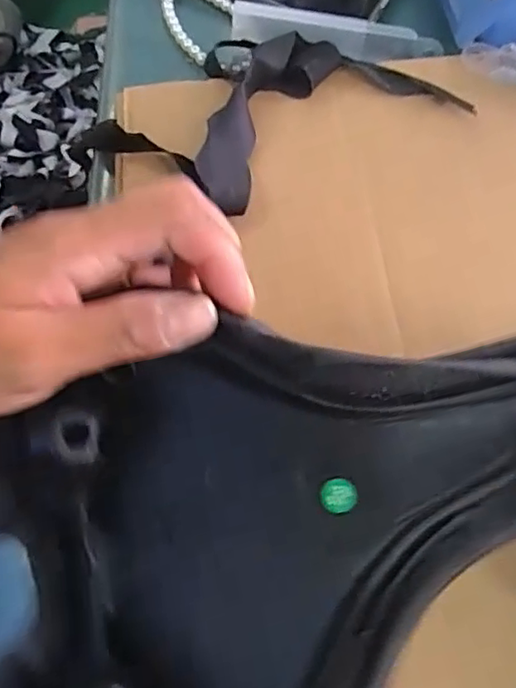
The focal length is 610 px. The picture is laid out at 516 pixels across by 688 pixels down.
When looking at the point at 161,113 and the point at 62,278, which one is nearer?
the point at 62,278

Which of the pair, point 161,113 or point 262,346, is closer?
point 262,346

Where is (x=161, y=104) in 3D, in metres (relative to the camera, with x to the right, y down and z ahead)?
(-0.058, -0.145, 0.348)

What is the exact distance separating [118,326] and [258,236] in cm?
13.6

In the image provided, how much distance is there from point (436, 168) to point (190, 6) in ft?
0.669

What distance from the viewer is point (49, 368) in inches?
7.48

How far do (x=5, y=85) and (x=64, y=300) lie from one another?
124.1cm

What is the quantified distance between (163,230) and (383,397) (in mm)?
90

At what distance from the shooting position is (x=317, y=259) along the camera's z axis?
1.048 feet

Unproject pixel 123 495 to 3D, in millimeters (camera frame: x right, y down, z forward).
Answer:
(-46, 49, 230)

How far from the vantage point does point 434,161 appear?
12.06 inches

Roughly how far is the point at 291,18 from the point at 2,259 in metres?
0.237

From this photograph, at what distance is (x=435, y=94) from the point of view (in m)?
0.324

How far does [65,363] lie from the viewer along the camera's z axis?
19.1 cm

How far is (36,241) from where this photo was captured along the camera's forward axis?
19.0cm

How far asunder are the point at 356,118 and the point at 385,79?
0.041 m

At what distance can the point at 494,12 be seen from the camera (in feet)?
1.038

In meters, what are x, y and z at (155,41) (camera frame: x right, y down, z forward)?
(-0.065, -0.192, 0.358)

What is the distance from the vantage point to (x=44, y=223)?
19.3 cm

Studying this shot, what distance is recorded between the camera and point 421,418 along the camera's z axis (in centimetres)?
20.7
